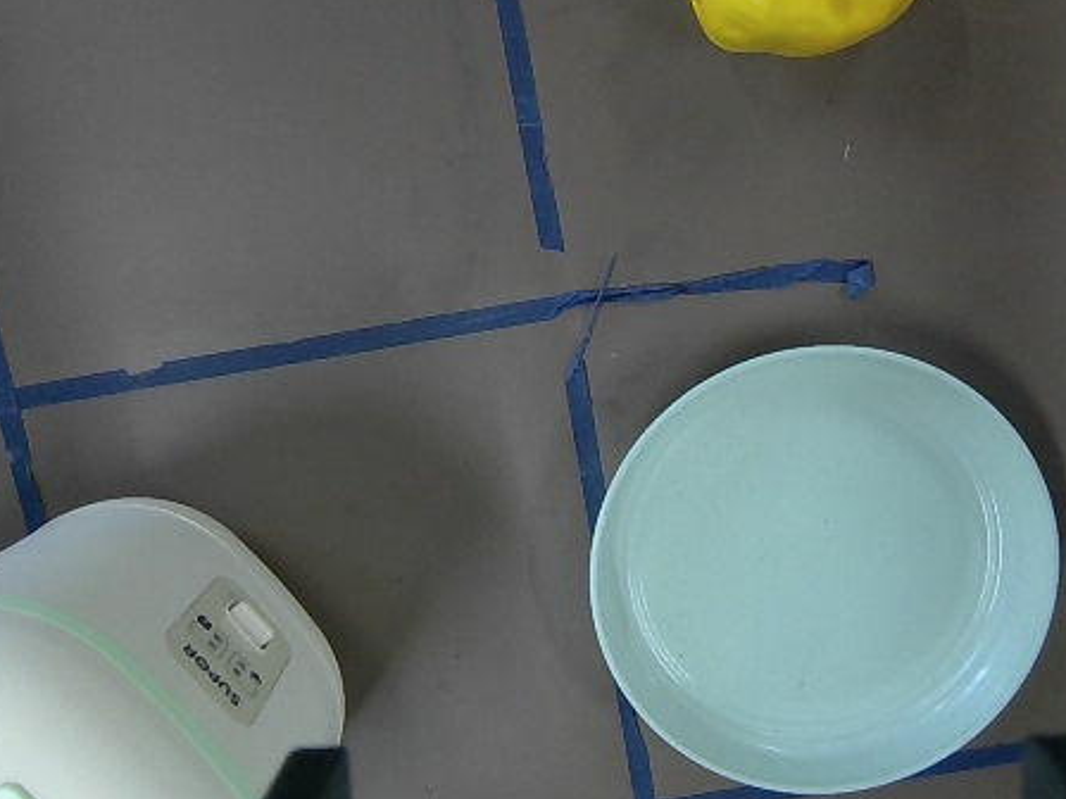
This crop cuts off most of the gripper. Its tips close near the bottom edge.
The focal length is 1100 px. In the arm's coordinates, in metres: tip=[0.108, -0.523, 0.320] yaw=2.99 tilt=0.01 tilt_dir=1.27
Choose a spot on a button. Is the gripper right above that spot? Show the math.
Button: at (246, 617)
Where the gripper would land: (629, 421)
Offset right in the image ≈ -0.146 m
Offset up in the image ≈ -0.060 m
Image right, in the arm's axes = (cos(yaw), sin(yaw)) = (cos(2.99), sin(2.99)) = (-0.989, 0.151)
Image up, in the arm's axes = (-sin(yaw), cos(yaw)) = (-0.151, -0.989)
Move = offset right · image right + offset up · image up = -0.146 · (-0.989, 0.151) + (-0.060) · (-0.151, -0.989) = (0.153, 0.037) m
Goal = tip + move = (0.108, -0.523) + (0.153, 0.037) = (0.261, -0.486) m
Length of the move = √(0.153² + 0.037²) = 0.157 m
Lined up (within 0.02 m)? 0.157 ≥ 0.02, so no
